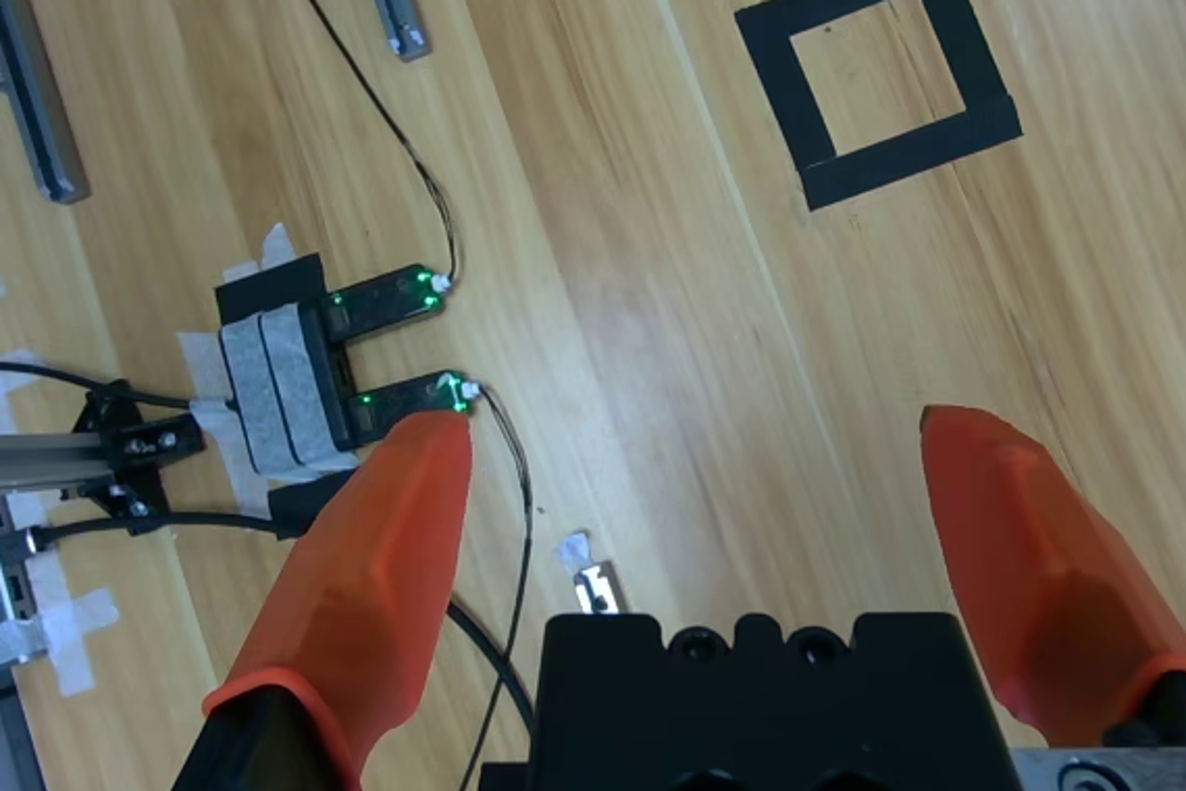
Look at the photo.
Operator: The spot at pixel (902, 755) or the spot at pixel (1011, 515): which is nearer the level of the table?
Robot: It's the spot at pixel (1011, 515).
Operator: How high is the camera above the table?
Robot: It's 14.9 inches up.
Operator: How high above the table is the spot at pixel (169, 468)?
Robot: It's 0.0 inches up.
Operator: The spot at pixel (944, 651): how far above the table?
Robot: It's 11.6 inches up.
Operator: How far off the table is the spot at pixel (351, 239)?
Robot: It's 0.0 inches up.
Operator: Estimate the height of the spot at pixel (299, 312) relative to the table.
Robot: It's 0.7 inches up.
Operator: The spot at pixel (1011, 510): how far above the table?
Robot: It's 10.2 inches up.
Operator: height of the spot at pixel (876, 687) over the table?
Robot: Its height is 11.8 inches.
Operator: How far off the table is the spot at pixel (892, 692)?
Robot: Its height is 11.8 inches.
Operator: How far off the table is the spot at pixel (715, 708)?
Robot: Its height is 11.9 inches.
